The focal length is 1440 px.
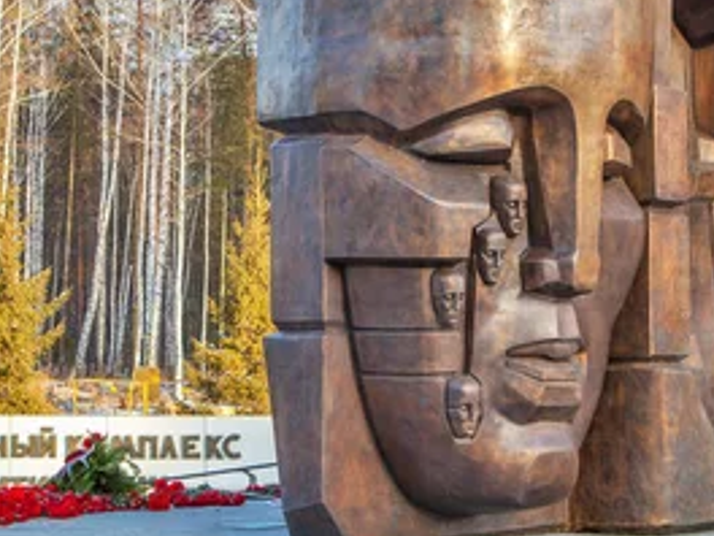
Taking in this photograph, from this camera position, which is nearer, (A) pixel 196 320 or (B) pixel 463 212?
(B) pixel 463 212

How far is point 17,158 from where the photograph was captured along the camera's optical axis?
38.2m

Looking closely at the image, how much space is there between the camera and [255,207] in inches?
900

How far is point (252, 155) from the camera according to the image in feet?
123

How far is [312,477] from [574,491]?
2186 millimetres

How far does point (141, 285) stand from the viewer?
3060cm

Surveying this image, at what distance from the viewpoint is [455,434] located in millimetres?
8560

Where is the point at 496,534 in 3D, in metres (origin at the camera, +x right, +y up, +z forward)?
(0.91, -1.74, 9.41)

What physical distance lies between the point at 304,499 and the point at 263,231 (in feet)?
47.3

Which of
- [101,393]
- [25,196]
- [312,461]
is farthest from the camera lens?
[25,196]

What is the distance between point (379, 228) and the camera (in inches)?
336

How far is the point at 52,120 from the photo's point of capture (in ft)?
136

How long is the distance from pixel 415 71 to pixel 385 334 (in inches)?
62.1

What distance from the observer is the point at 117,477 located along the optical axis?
12.3m

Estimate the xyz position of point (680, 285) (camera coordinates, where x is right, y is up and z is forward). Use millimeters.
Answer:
(2222, -121, 9873)

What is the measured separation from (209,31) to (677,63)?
2676cm

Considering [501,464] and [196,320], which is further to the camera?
[196,320]

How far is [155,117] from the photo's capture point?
29122 millimetres

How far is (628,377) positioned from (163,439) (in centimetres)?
738

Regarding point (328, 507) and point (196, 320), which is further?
point (196, 320)

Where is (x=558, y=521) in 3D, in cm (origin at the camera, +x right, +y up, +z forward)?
(137, -172, 979)

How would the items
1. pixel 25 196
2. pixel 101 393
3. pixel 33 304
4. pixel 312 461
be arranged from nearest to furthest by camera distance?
pixel 312 461, pixel 33 304, pixel 101 393, pixel 25 196

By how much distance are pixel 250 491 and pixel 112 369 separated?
23319 mm
